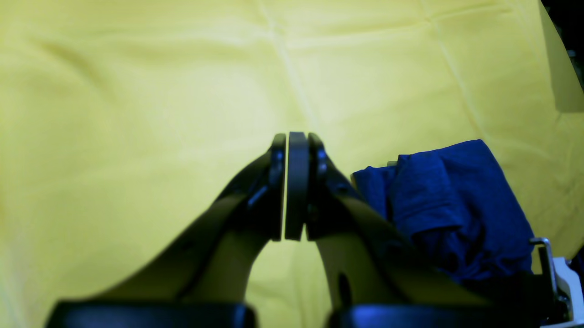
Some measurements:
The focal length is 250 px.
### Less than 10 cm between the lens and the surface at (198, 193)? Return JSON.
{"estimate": false}

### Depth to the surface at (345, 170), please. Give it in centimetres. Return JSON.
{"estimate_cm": 24.2}

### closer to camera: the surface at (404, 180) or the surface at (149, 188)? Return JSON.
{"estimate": "surface at (149, 188)"}

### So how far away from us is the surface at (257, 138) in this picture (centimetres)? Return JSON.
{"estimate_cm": 22.1}

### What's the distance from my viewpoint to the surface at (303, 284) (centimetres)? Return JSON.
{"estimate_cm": 20.6}

